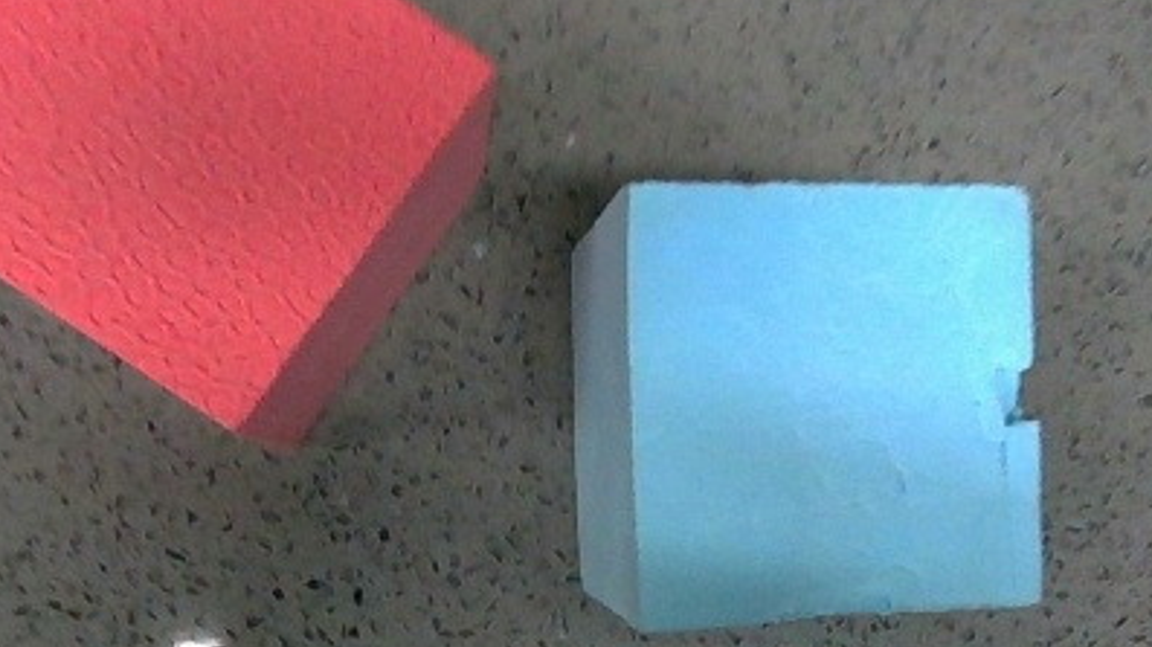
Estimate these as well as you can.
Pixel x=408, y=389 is 0 mm above the floor.
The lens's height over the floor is 211 mm.
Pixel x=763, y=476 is 60 mm above the floor.
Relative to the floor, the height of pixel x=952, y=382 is 60 mm.
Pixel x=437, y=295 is 0 mm above the floor.
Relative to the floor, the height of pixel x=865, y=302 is 60 mm.
